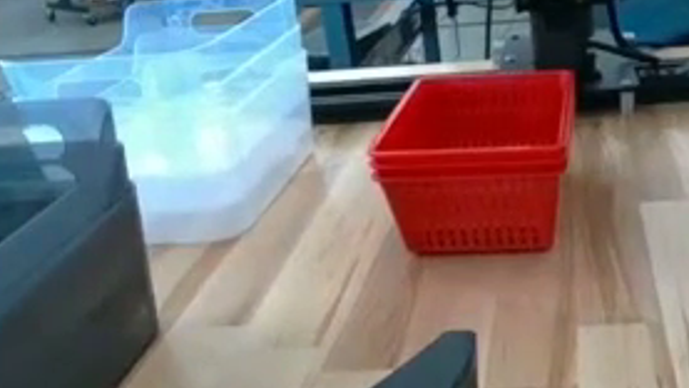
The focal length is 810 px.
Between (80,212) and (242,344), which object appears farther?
(242,344)

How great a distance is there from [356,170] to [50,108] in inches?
9.66

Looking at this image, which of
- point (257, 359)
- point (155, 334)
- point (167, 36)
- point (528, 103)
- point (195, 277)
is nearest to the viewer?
point (257, 359)

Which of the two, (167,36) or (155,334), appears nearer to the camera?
(155,334)

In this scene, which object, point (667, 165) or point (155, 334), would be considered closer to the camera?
point (155, 334)

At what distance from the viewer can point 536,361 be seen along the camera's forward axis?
14.87 inches

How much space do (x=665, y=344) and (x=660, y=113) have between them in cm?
34.4

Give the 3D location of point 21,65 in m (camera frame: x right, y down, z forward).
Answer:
(-0.190, -0.077, 0.546)

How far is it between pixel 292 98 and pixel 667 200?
30.5 cm

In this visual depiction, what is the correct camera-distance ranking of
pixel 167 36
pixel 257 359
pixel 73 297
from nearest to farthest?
pixel 73 297 → pixel 257 359 → pixel 167 36

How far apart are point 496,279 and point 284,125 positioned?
0.25m

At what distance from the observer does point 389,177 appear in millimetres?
468

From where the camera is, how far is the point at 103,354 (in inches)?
16.35

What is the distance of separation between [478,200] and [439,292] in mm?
58

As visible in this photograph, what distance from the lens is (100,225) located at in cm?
41.3

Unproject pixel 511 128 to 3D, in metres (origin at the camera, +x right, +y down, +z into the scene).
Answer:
(0.123, -0.049, 0.587)

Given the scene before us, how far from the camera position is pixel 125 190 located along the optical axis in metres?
0.44

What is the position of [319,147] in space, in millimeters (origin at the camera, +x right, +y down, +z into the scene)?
(-17, -39, 711)

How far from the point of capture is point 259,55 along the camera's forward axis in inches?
23.34

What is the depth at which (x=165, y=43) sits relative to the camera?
667mm

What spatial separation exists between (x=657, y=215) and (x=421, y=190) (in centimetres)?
15.8

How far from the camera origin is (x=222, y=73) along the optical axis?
1.822ft

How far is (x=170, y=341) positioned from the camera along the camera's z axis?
46.2cm
